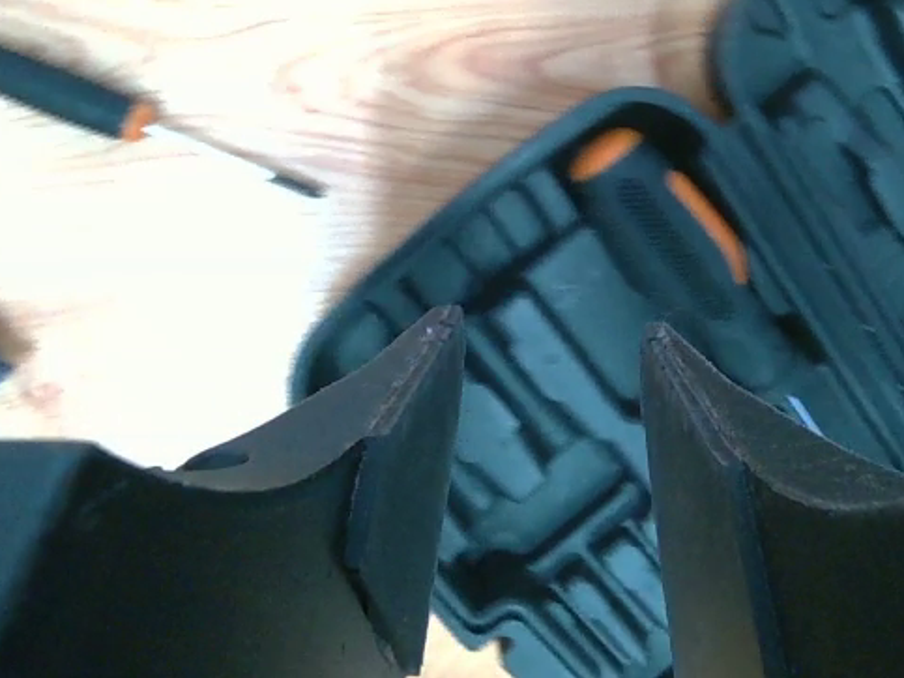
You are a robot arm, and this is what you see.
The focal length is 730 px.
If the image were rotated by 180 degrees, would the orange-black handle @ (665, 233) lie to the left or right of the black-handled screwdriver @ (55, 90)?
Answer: left
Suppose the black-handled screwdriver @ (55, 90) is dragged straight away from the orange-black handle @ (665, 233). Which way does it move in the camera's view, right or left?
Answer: left
